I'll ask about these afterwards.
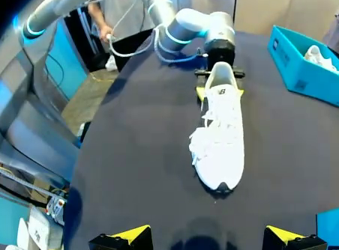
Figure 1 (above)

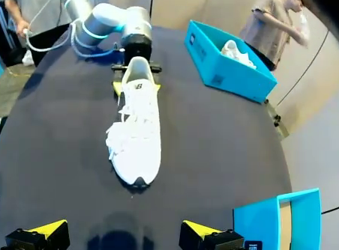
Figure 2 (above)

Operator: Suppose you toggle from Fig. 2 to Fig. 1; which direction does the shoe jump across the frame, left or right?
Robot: Right.
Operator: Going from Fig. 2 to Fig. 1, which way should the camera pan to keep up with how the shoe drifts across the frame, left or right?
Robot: Right.
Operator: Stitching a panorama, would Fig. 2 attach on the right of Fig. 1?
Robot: Yes.
